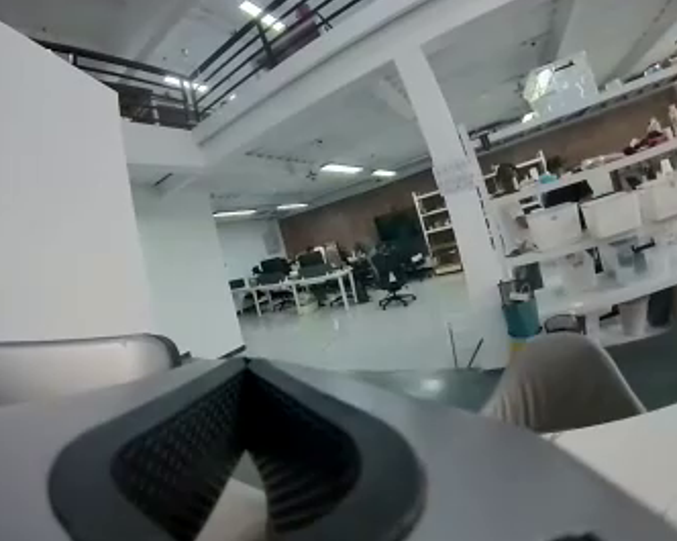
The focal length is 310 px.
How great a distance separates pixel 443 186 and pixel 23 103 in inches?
92.93

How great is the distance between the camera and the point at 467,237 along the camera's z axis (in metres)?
2.135

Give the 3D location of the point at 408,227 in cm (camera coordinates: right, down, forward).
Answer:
(147.9, -86.3, 652.4)

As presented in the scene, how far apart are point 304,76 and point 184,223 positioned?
123.26 inches

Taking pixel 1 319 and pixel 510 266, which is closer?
pixel 1 319

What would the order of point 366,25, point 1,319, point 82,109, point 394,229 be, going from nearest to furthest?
point 1,319 → point 82,109 → point 366,25 → point 394,229

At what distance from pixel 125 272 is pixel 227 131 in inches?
98.66

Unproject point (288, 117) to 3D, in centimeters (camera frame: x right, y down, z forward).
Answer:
(-40.7, -138.0, 253.8)

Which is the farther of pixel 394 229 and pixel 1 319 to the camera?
pixel 394 229

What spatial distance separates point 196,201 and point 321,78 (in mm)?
3297

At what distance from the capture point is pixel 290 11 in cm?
241.9

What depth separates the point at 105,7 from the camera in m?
2.768

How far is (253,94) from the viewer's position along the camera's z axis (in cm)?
254.0

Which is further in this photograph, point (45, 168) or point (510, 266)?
point (510, 266)

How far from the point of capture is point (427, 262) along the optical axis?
677.9cm

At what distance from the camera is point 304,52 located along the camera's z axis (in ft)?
7.280

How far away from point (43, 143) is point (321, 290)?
6.476 m

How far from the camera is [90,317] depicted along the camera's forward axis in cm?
78.3

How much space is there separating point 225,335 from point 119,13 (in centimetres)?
579.1

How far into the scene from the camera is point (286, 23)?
2680mm

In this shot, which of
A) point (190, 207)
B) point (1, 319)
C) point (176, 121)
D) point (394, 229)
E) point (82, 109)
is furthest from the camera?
point (394, 229)

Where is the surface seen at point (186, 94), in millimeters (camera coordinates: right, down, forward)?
(-1850, -2217, 3139)

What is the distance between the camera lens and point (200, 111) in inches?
131.64
